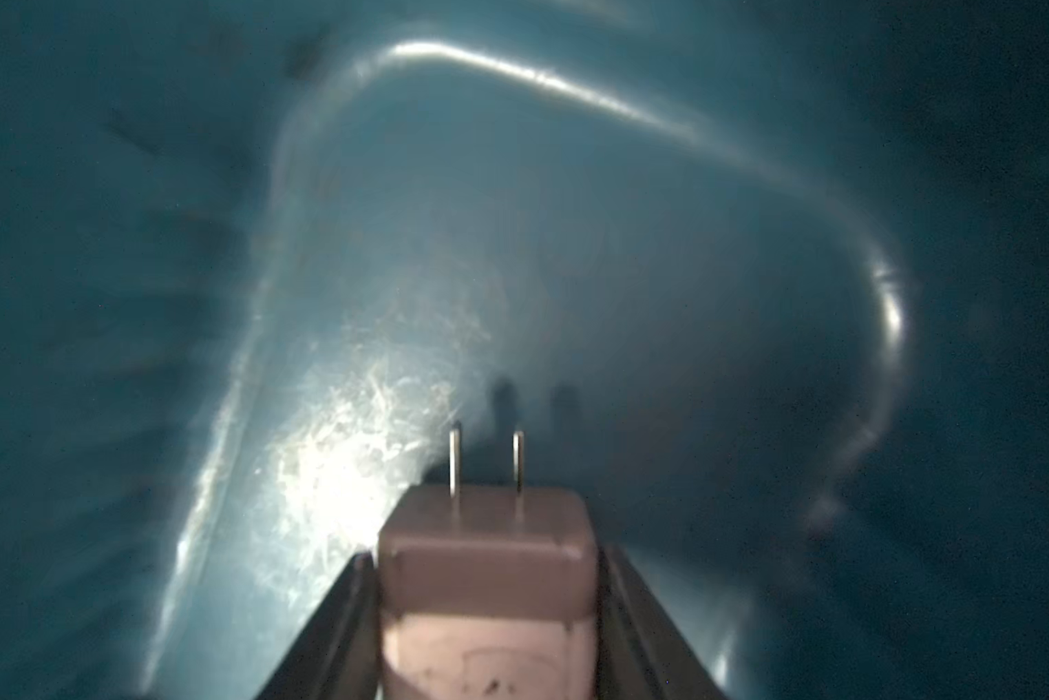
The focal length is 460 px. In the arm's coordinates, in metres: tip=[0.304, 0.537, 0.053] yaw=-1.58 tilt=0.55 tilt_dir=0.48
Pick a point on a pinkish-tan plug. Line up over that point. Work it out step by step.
Pinkish-tan plug: at (486, 616)
Where the gripper would land: (483, 585)
Offset right in the image ≈ 0.004 m
Offset up in the image ≈ 0.005 m, ignoring height (the point only appears below the landing spot because of the viewpoint)
Image right, in the arm's axes = (cos(yaw), sin(yaw)) = (cos(-1.58), sin(-1.58)) = (-0.009, -1.000)
Image up, in the arm's axes = (-sin(yaw), cos(yaw)) = (1.000, -0.009)
Move = offset right * image right + offset up * image up = 0.004 * (-0.009, -1.000) + 0.005 * (1.000, -0.009) = (0.005, -0.004) m
Target = tip + move = (0.304, 0.537) + (0.005, -0.004) = (0.309, 0.533) m
Distance to move = sqrt(0.005^2 + (-0.004)^2) = 0.006 m
Already lined up (within 0.02 m)? 0.006 < 0.02, so yes
